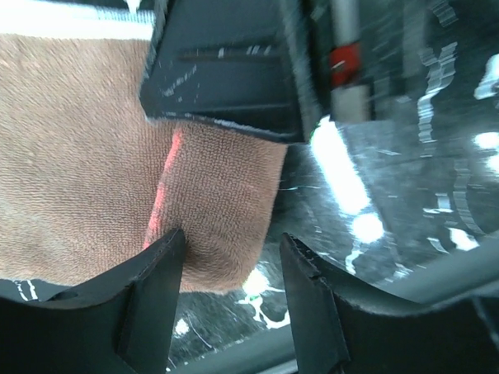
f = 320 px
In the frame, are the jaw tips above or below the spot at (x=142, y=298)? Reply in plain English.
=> The jaw tips appear above the spot at (x=142, y=298) in the frame.
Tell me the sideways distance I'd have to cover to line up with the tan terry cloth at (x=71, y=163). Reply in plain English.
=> 0.080 meters to the left to line up with the tan terry cloth.
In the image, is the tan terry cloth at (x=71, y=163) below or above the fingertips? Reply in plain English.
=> In the image, the tan terry cloth at (x=71, y=163) is above the fingertips.
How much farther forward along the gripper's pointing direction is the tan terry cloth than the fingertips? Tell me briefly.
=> It's 0.035 meters.
